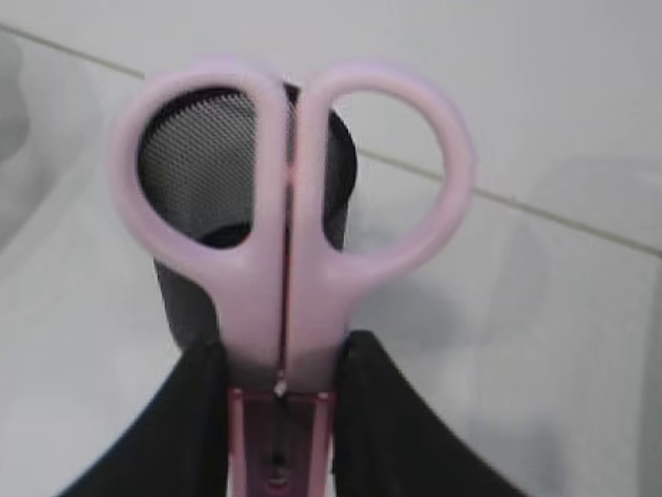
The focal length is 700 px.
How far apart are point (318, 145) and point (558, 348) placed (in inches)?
10.12

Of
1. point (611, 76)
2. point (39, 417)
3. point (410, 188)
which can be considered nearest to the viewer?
point (39, 417)

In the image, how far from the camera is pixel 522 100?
0.42 m

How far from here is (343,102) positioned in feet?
1.35

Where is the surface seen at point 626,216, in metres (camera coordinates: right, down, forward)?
(0.152, -0.017, 0.375)

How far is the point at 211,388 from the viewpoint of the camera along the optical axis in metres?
0.10

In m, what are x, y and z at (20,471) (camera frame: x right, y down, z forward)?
(-0.127, 0.091, 0.289)

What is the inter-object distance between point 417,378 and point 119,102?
23.5cm

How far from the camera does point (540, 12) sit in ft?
1.53

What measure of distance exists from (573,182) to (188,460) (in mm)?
345

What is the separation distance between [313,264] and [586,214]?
0.30 m

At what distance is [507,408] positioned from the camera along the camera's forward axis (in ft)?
1.03

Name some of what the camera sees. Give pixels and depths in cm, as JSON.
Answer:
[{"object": "pink scissors", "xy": [290, 248], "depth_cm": 10.9}]

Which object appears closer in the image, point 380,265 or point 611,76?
point 380,265

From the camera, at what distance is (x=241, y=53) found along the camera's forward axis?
1.427 ft

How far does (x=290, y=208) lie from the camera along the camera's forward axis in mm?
107

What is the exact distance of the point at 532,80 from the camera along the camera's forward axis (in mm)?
430

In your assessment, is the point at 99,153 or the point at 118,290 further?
the point at 99,153
